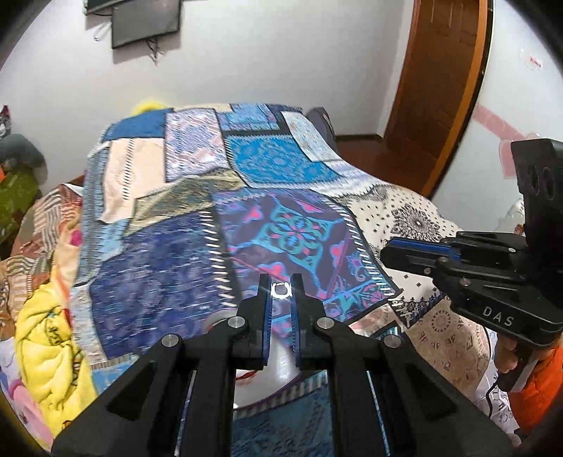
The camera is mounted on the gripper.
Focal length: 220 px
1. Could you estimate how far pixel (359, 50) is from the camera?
1221 millimeters
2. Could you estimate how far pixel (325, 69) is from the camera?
1276 millimeters
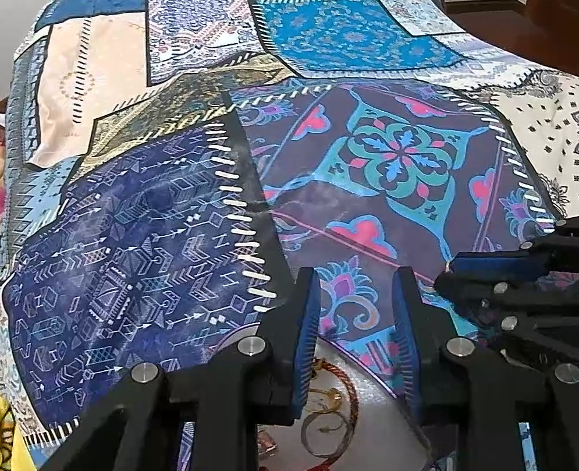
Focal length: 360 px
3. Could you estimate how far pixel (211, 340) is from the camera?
178 millimeters
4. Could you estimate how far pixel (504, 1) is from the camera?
1480 millimeters
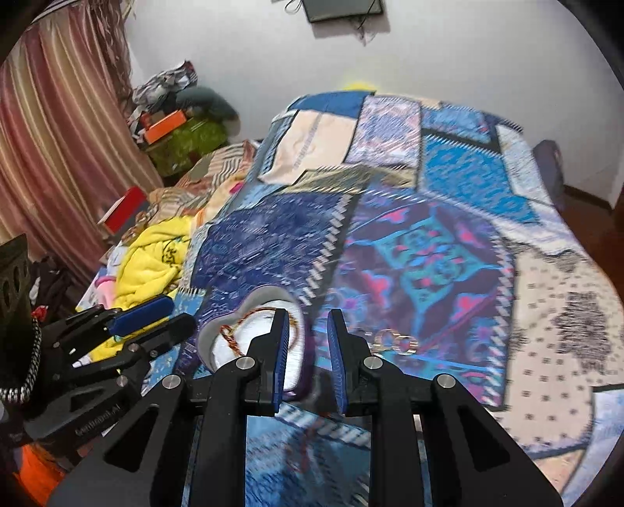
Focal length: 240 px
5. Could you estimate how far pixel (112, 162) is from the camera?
1208 millimeters
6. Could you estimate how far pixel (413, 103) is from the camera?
531 millimeters
